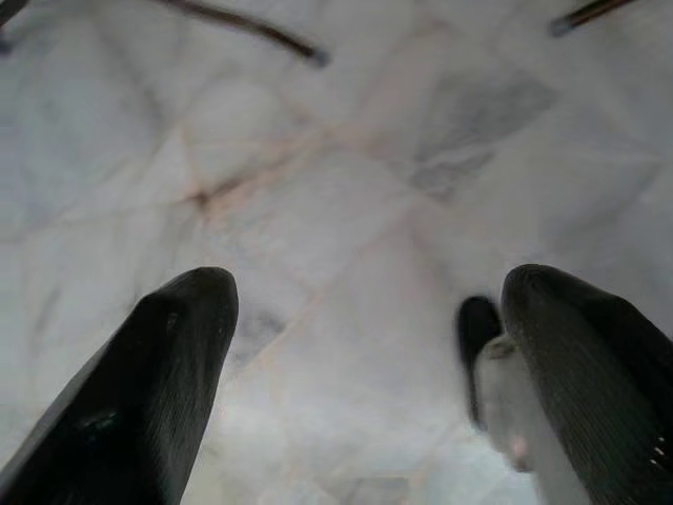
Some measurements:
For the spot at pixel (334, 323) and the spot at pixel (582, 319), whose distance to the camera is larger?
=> The spot at pixel (334, 323).
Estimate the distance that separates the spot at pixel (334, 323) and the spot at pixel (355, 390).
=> 10.7 centimetres.
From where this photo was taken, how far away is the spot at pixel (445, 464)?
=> 62.2 centimetres.
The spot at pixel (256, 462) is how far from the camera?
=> 67.1 centimetres.
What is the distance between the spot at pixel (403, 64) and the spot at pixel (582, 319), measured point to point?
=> 76.1 centimetres.
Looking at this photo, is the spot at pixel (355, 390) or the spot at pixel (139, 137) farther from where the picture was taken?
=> The spot at pixel (139, 137).
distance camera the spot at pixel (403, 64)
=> 74.7 centimetres.
